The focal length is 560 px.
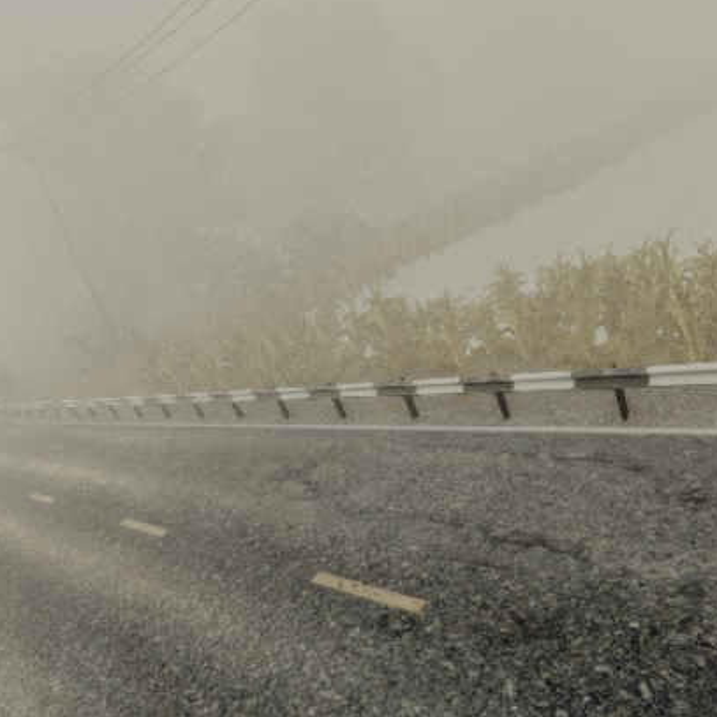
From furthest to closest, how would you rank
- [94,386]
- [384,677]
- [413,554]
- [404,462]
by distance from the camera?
[94,386] → [404,462] → [413,554] → [384,677]

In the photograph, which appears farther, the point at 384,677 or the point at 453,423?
the point at 453,423

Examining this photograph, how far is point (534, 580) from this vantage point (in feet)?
18.4

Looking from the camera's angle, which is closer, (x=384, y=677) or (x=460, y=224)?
(x=384, y=677)

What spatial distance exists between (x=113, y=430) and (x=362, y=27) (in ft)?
109

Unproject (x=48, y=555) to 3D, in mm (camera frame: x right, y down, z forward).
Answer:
(-6068, 3907, 11277)

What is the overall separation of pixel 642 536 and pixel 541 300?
771cm

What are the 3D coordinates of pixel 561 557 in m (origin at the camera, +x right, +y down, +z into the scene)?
(2.15, 2.11, 5.76)

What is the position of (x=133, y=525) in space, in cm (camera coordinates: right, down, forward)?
(-429, 323, 1091)

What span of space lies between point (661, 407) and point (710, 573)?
11.6 ft

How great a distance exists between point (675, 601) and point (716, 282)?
21.0 feet

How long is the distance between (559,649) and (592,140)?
98.1ft

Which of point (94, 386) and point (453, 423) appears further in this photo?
point (94, 386)

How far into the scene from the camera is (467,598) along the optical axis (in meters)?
5.77

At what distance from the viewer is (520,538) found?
628cm

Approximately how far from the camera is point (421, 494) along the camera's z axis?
7946mm

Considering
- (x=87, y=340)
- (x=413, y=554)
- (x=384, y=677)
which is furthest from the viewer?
(x=87, y=340)

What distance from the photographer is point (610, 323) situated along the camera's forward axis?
11.3 metres

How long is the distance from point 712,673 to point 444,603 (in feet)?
8.27

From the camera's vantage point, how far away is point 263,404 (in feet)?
51.0
